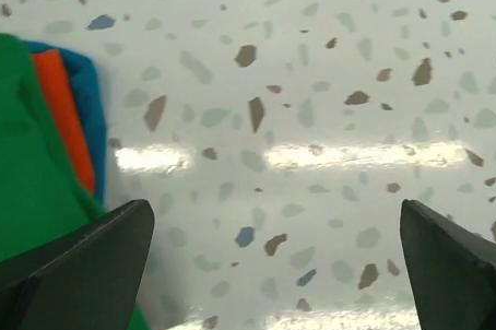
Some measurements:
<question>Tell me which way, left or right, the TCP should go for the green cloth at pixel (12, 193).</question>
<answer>Left.</answer>
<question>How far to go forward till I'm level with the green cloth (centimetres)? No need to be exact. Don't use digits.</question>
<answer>Six centimetres.</answer>
